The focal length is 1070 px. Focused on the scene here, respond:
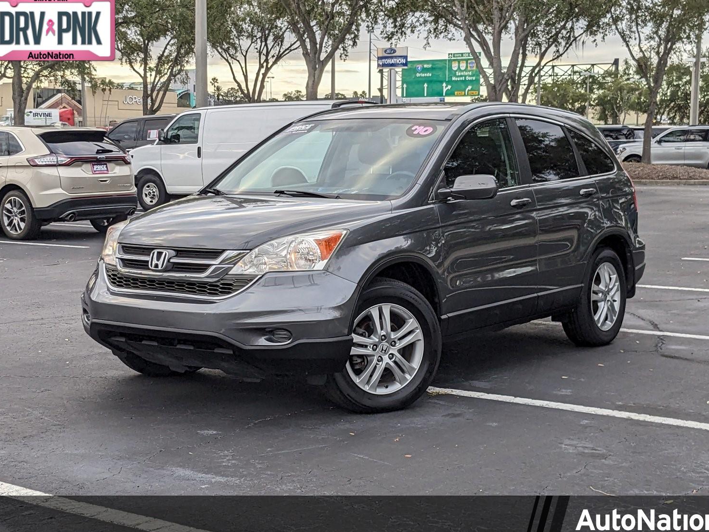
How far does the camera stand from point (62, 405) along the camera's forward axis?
622cm

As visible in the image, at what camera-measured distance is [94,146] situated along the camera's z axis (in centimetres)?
1600

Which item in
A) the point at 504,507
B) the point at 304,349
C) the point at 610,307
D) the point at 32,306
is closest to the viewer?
the point at 504,507

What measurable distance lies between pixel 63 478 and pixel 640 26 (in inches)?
1349

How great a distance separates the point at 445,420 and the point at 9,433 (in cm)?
234

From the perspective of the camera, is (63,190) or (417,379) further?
(63,190)

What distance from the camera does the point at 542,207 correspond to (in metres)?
7.32

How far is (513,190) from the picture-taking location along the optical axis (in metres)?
7.13

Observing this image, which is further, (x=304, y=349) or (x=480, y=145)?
(x=480, y=145)

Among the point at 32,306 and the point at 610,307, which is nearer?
the point at 610,307

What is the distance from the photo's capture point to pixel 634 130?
132 feet

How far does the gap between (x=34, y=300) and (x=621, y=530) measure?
723 cm

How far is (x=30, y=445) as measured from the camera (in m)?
5.40

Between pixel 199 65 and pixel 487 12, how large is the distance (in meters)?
12.9

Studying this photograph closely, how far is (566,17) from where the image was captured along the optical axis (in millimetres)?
34644

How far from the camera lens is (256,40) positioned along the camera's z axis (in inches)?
1965

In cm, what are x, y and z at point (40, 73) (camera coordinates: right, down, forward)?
(-1410, -866, 4787)

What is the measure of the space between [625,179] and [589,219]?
821mm

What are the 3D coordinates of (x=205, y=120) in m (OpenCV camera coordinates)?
(-2.84, -2.79, 20.37)

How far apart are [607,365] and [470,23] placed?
27.2 meters

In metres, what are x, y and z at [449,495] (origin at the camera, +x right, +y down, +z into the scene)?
(0.41, 1.00, 4.66)

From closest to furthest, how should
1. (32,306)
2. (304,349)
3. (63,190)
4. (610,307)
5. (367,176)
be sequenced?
(304,349), (367,176), (610,307), (32,306), (63,190)

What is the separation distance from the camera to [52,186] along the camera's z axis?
15425 millimetres
